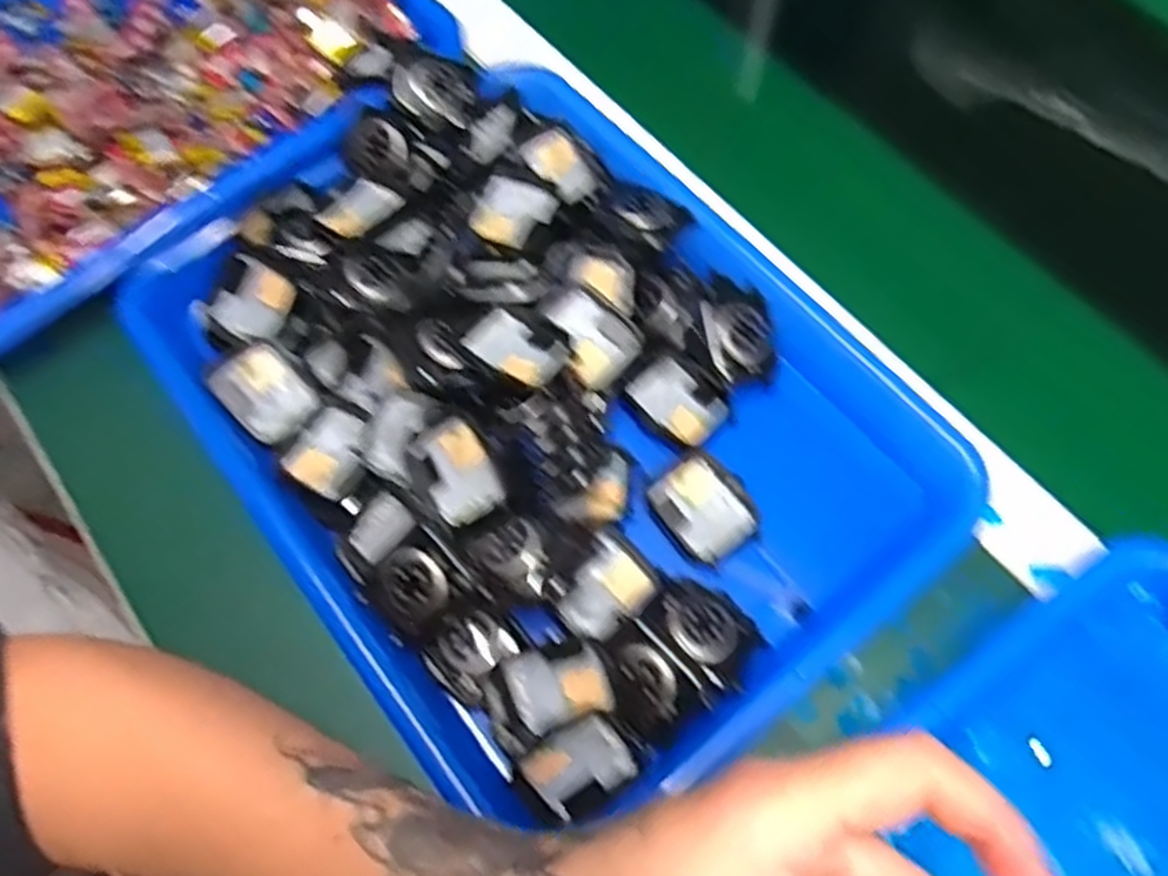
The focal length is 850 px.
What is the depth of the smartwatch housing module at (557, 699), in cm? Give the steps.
Opposite edges: (488, 717), (606, 656)
Real size ≈ 4.9 cm
Size in pixels = √((606 - 488)² + (717 - 656)²) = 133 px
Depth = focal length · real size / size in pixels = 850 · 4.9 / 133 = 31.3 cm
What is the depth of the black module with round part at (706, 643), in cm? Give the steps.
Opposite edges: (660, 590), (742, 672)
Real size ≈ 4.6 cm
Size in pixels = √((742 - 660)² + (672 - 590)²) = 116 px
Depth = focal length · real size / size in pixels = 850 · 4.6 / 116 = 33.7 cm
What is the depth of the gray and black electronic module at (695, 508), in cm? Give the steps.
Opposite edges: (670, 466), (737, 550)
Real size ≈ 4.6 cm
Size in pixels = √((737 - 670)² + (550 - 466)²) = 107 px
Depth = focal length · real size / size in pixels = 850 · 4.6 / 107 = 36.5 cm
